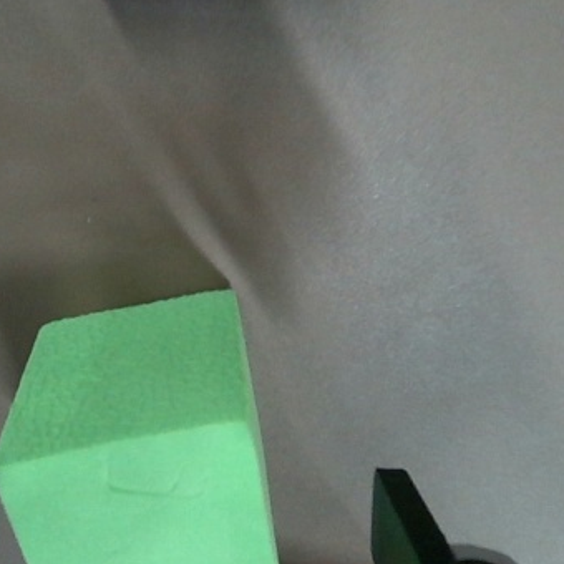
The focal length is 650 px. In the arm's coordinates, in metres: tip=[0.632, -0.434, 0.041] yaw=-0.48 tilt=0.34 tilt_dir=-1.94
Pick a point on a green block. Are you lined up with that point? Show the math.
Green block: at (141, 473)
Spot straight below the gripper: (185, 499)
Error right in the image: about -0.009 m
Error up in the image: about 0.021 m
Image right, in the arm's axes = (cos(yaw), sin(yaw)) = (cos(-0.48), sin(-0.48)) = (0.887, -0.462)
Image up, in the arm's axes = (-sin(yaw), cos(yaw)) = (0.462, 0.887)
Move = error right * image right + error up * image up = -0.009 * (0.887, -0.462) + 0.021 * (0.462, 0.887) = (0.002, 0.023) m
New position = tip + move = (0.632, -0.434) + (0.002, 0.023) = (0.634, -0.411) m
Length of the move = sqrt(0.002^2 + 0.023^2) = 0.023 m
Lined up (within 0.02 m)? 0.023 >= 0.02, so no
